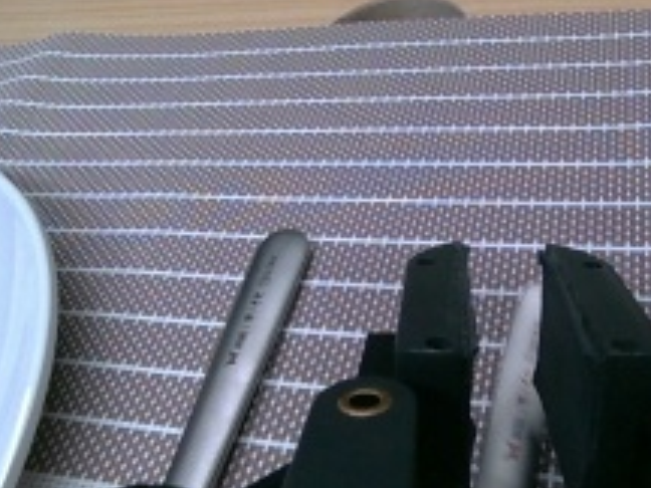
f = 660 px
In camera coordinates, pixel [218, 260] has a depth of 0.168 m.
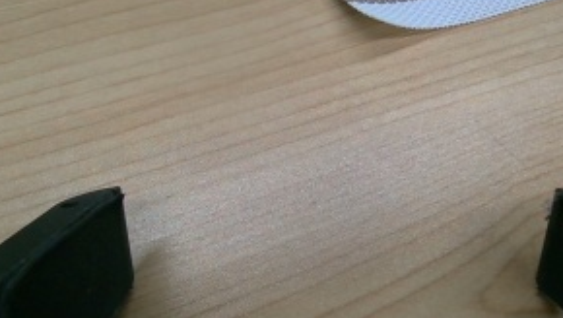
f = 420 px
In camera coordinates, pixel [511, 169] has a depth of 0.108 m.
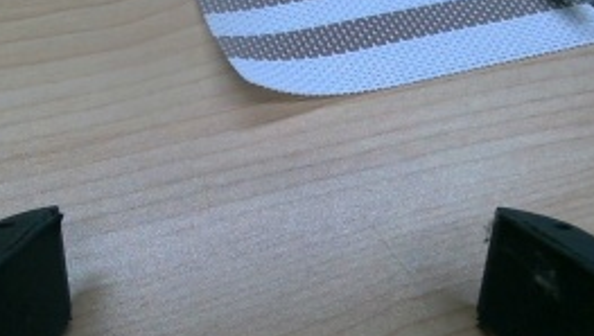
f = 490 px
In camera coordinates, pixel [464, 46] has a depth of 0.146 m.
